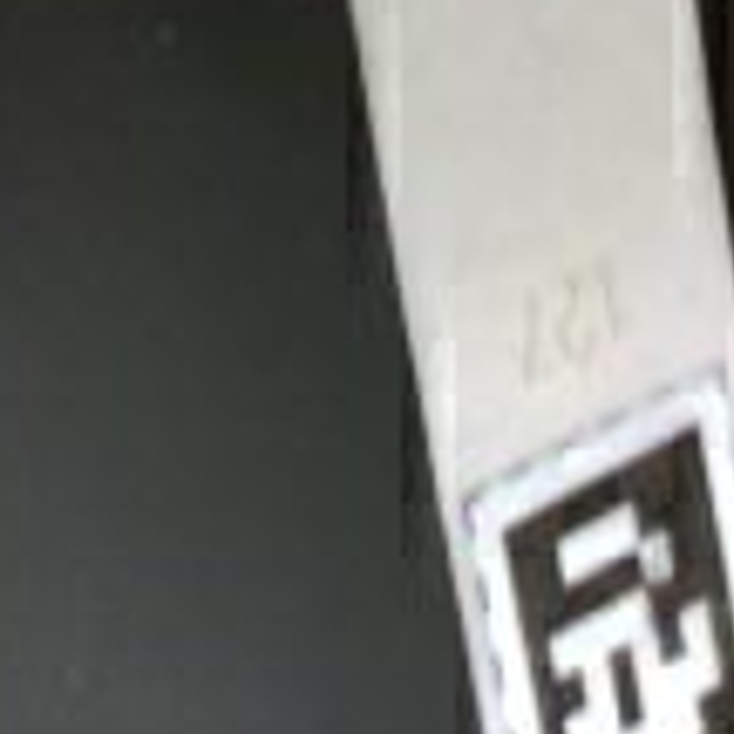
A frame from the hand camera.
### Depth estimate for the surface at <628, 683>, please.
Somewhere near 4.3 inches.

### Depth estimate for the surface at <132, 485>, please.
Somewhere near 5.4 inches.

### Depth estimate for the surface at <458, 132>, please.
Somewhere near 4.0 inches.

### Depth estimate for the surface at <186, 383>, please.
Somewhere near 5.4 inches.

